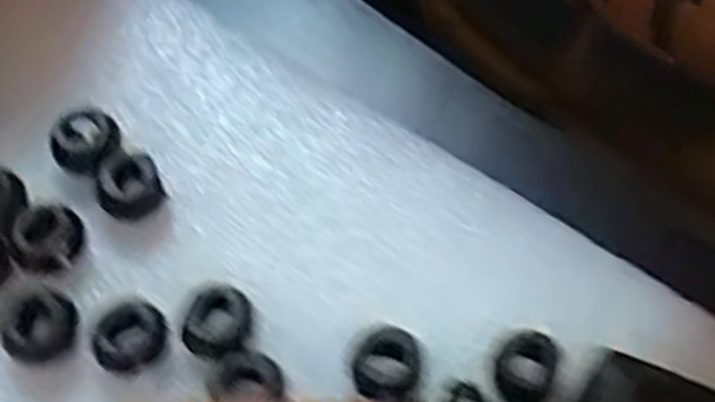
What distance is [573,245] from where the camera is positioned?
9.54 inches

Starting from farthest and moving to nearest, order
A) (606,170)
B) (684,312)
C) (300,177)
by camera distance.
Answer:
1. (606,170)
2. (300,177)
3. (684,312)

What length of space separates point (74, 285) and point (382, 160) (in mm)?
86

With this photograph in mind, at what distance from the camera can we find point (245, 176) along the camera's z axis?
256 mm

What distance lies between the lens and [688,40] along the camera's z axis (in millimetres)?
249

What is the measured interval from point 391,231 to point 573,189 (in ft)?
0.301

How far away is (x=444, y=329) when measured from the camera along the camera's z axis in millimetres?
238

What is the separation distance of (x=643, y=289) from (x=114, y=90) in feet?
0.500

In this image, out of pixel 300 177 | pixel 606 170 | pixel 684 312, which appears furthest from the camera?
pixel 606 170

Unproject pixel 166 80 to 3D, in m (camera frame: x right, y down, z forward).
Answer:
(-0.054, -0.034, 0.267)

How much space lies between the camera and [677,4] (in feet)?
0.806

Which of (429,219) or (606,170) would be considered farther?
(606,170)

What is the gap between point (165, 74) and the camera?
26.8cm

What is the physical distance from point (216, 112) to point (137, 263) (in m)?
0.048

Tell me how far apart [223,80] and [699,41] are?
0.428 feet

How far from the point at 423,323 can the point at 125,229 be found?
0.080 metres

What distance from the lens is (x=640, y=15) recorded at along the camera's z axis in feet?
0.854

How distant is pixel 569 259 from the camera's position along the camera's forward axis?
0.792 feet

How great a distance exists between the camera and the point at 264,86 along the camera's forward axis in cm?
26.7

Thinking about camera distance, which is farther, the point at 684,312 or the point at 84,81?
the point at 84,81

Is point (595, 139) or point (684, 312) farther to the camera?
point (595, 139)

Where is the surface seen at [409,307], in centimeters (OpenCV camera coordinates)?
(1.3, 2.7, 24.0)

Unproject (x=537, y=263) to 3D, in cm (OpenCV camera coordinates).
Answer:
(4.7, 1.6, 24.2)
